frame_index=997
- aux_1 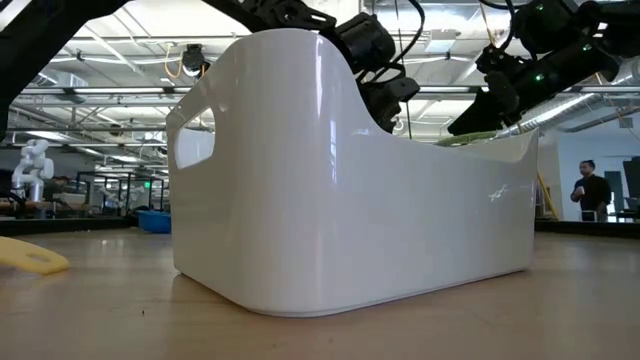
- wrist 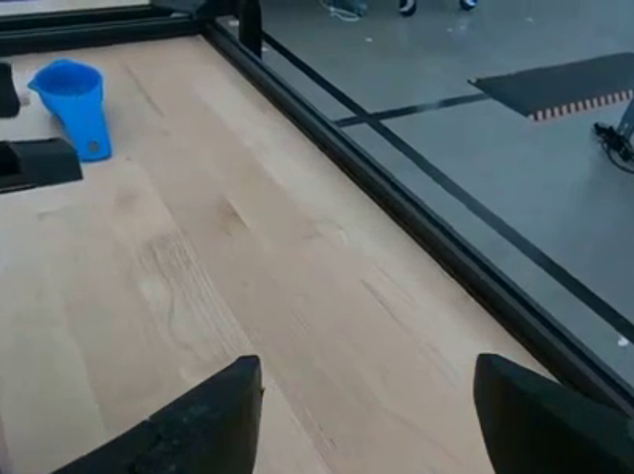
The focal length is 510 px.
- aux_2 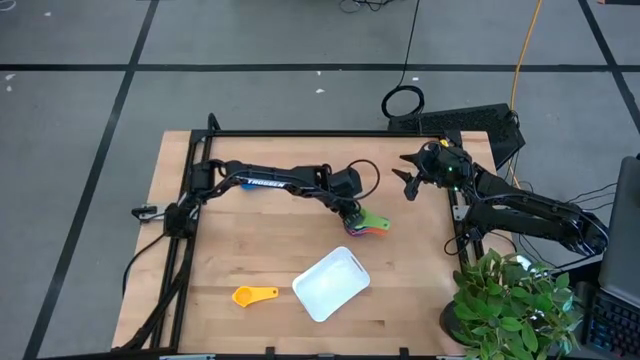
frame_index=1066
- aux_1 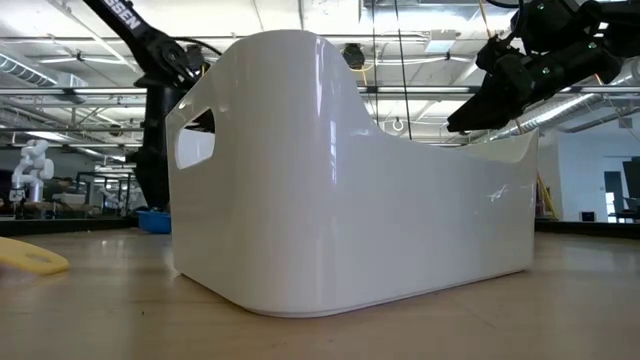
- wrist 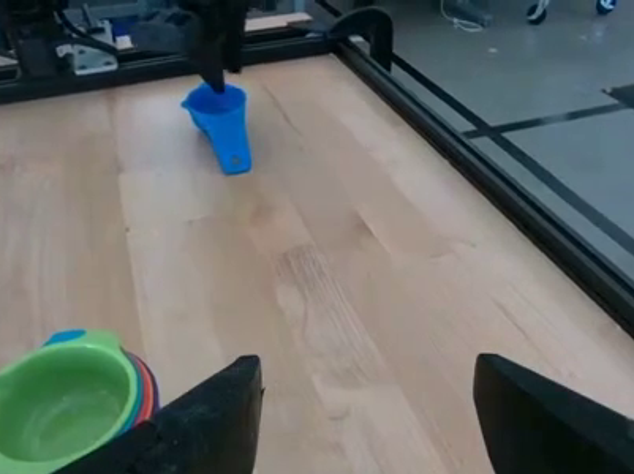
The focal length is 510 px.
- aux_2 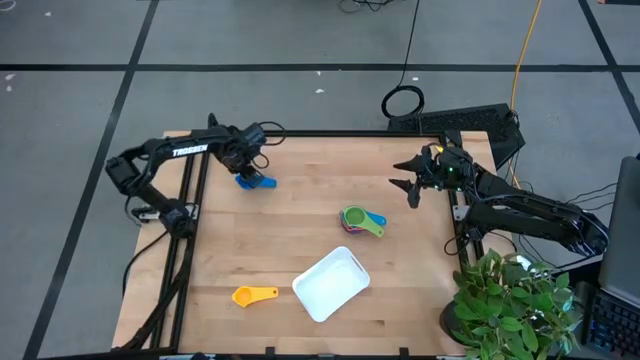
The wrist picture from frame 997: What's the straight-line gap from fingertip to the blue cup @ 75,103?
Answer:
Approx. 44.7 cm.
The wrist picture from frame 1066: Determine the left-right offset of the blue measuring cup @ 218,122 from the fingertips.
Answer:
Left: 10.6 cm.
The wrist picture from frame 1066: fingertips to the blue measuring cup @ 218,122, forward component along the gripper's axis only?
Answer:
Approx. 41.9 cm.
